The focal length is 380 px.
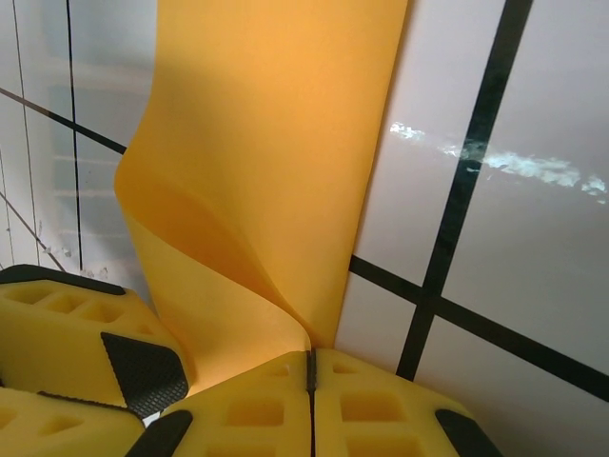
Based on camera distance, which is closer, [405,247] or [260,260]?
[405,247]

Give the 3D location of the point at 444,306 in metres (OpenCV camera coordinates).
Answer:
(0.026, 0.014, 0.071)

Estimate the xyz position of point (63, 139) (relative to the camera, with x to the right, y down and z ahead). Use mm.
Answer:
(-135, -52, 209)

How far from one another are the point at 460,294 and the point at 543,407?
0.072 ft

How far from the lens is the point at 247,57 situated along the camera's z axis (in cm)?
9.3

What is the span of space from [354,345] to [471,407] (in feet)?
0.089

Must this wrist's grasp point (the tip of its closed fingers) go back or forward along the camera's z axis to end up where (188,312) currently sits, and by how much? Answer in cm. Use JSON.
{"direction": "forward", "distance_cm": 3.2}

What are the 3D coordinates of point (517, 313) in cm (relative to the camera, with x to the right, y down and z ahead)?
(3.5, 1.3, 6.2)

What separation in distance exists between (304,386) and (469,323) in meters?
0.033

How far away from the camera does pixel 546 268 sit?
0.058 m

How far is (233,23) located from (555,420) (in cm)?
10.8

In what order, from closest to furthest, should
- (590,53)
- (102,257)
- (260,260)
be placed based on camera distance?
(590,53) → (260,260) → (102,257)

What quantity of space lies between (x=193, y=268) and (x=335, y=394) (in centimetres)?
7.2

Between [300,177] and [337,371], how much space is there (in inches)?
1.73

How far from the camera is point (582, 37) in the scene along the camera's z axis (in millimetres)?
51

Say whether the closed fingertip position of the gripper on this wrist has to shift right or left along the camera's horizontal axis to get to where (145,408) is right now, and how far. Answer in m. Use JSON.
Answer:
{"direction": "left", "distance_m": 0.047}

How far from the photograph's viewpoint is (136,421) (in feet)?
0.257

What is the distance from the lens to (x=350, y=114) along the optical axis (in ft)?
0.252

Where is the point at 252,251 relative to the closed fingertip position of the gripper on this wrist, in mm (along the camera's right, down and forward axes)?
(-16, -29, 11)

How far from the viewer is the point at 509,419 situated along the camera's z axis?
0.065 m

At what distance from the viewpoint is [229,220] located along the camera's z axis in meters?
0.110

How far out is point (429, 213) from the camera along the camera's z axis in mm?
70

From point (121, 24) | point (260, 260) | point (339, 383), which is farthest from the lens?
point (121, 24)

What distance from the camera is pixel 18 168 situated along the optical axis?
0.295 m

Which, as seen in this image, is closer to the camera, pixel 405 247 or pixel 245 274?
pixel 405 247

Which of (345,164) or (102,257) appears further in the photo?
(102,257)

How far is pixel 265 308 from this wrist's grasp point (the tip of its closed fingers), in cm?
2.1
